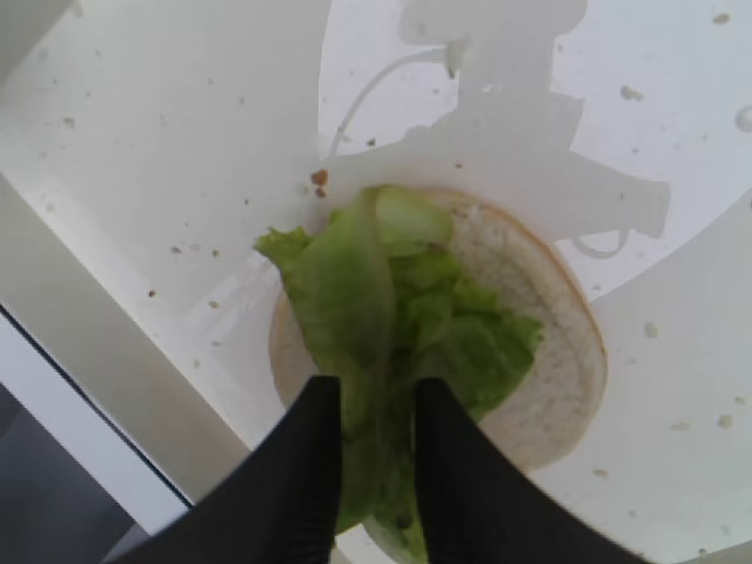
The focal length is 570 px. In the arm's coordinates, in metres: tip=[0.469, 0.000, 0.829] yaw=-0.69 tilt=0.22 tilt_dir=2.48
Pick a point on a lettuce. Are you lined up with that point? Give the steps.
Lettuce: pixel (394, 335)
Where the gripper would land: (385, 403)
Offset right in the image: about 0.001 m
Offset up in the image: about 0.013 m
Image right, in the arm's axes = (cos(yaw), sin(yaw)) = (cos(-0.69), sin(-0.69)) = (0.771, -0.637)
Image up, in the arm's axes = (-sin(yaw), cos(yaw)) = (0.637, 0.771)
Move = offset right * image right + offset up * image up = 0.001 * (0.771, -0.637) + 0.013 * (0.637, 0.771) = (0.009, 0.009) m
Goal = tip + move = (0.469, 0.000) + (0.009, 0.009) = (0.478, 0.009) m
Distance to move = sqrt(0.009^2 + 0.009^2) = 0.013 m
Lined up (within 0.02 m)? 0.013 < 0.02, so yes
